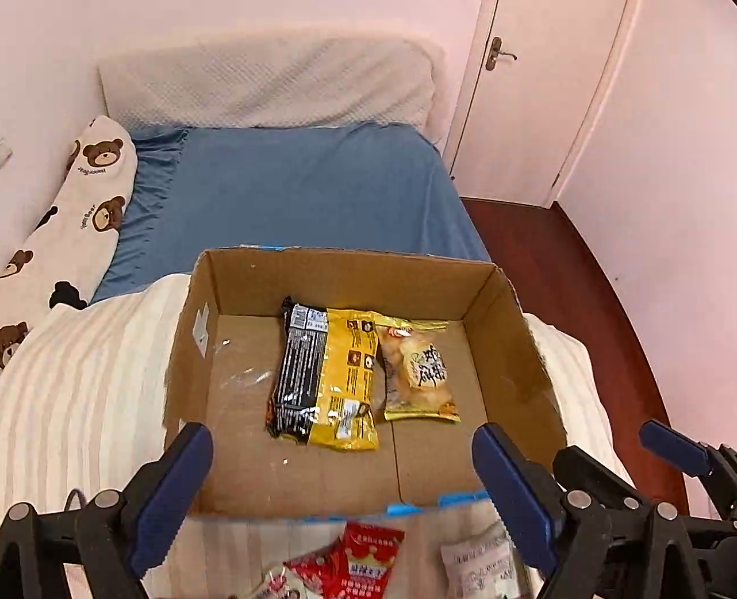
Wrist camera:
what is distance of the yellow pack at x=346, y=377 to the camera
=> It's 35 centimetres away.
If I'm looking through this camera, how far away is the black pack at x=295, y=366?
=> Somewhere near 35 centimetres.
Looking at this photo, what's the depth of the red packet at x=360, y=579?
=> 26 centimetres.
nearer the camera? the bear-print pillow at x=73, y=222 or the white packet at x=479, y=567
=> The white packet is nearer the lens.
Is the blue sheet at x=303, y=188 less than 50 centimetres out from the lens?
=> no
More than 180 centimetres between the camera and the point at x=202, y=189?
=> no
